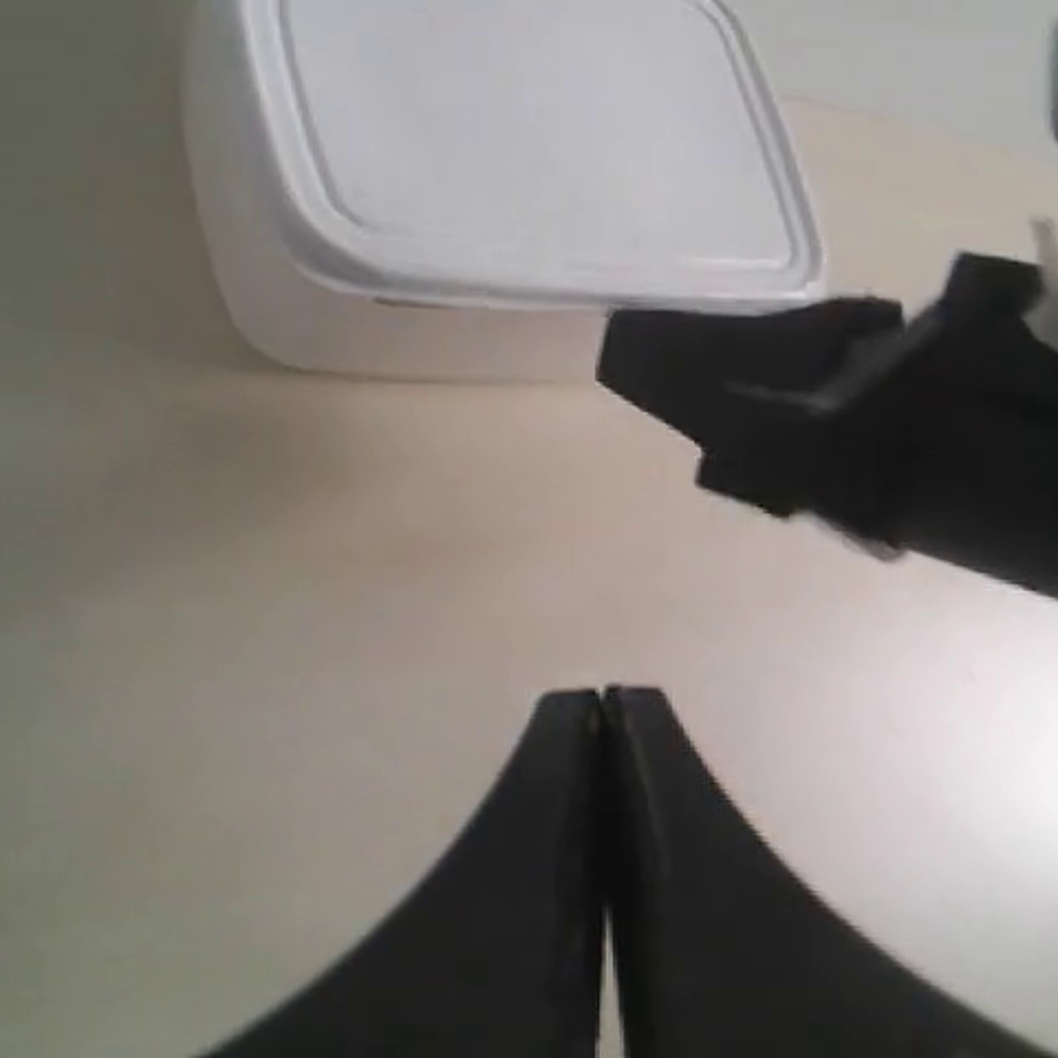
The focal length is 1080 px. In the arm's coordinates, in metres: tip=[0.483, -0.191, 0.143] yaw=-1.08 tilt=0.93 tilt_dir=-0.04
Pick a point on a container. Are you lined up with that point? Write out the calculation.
Container: at (530, 133)
Going straight down, the gripper lands at: (186, 861)
Offset right in the picture ≈ 0.052 m
Offset up in the picture ≈ 0.193 m
Picture right, in the arm's axes = (cos(yaw), sin(yaw)) = (cos(-1.08), sin(-1.08)) = (0.471, -0.882)
Picture up, in the arm's axes = (-sin(yaw), cos(yaw)) = (0.882, 0.471)
Move = offset right × picture right + offset up × picture up = 0.052 × (0.471, -0.882) + 0.193 × (0.882, 0.471) = (0.195, 0.045) m
New position = tip + move = (0.483, -0.191) + (0.195, 0.045) = (0.678, -0.146) m
Distance to move = √(0.195² + 0.045²) = 0.200 m
Lined up (within 0.02 m)? 0.200 ≥ 0.02, so no
